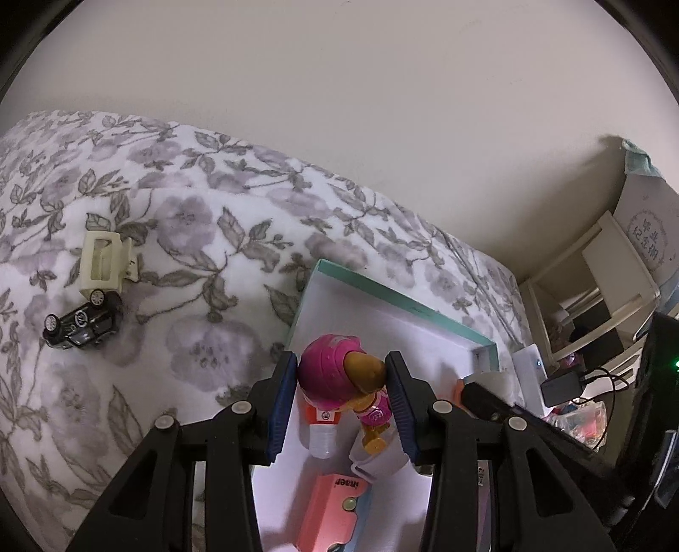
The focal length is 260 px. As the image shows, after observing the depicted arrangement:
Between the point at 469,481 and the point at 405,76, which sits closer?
the point at 469,481

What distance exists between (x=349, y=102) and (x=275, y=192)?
0.551 feet

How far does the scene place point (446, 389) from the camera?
0.23 m

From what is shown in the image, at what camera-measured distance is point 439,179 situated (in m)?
0.36

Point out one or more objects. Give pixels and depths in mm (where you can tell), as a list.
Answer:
- flowered bedspread [170,340]: 157 mm
- orange label [326,416]
- cream hair clip [102,263]
- pink case [329,510]: 121 mm
- teal-rimmed white box [395,299]: 239 mm
- black toy car [81,325]

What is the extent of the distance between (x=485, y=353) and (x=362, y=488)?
21.8 cm

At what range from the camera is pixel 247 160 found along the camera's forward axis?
0.29 m

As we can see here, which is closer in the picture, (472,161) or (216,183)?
(216,183)

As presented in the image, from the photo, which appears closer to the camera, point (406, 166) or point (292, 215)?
point (292, 215)

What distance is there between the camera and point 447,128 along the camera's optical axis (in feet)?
0.99

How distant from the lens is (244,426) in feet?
0.22

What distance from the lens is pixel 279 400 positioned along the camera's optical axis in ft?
0.26

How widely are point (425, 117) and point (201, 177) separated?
0.30 m

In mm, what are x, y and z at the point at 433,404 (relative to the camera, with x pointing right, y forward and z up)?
(31, 76, -37)

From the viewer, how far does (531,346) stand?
1.025ft

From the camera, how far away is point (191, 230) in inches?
8.10

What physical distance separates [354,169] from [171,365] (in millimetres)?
345

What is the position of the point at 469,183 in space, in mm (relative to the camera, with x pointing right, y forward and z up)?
(214, 362, 177)
